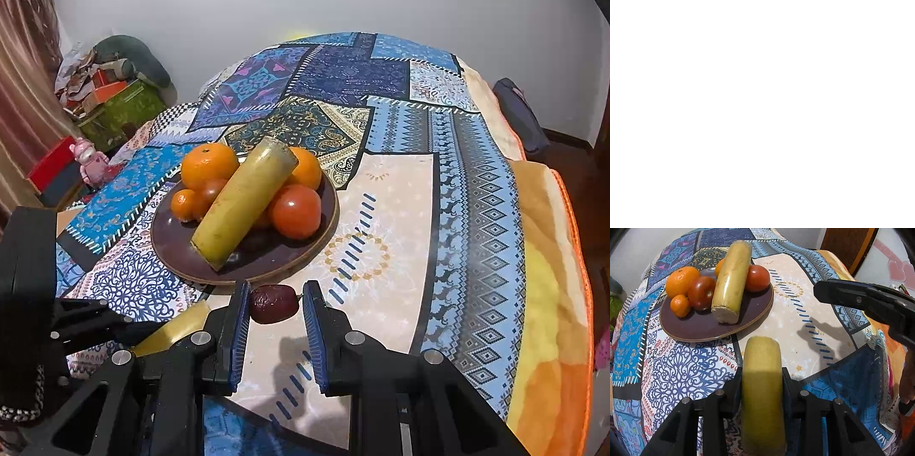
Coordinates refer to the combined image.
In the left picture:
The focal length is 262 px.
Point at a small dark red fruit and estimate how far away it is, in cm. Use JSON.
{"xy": [272, 305], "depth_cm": 11.2}
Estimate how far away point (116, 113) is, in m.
1.21
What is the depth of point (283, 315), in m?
0.11
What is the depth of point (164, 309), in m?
0.21
